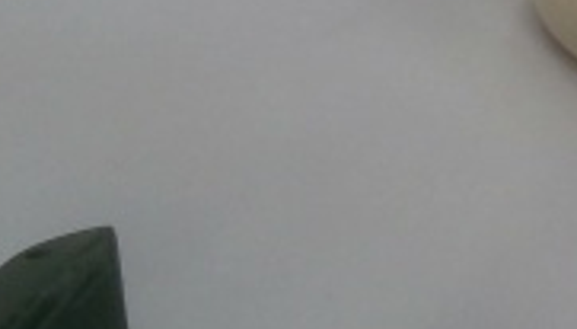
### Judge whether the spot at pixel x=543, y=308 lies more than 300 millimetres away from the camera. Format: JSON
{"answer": false}

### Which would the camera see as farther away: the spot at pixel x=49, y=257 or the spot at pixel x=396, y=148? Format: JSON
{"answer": "spot at pixel x=396, y=148"}

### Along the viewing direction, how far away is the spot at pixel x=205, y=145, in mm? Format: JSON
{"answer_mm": 197}

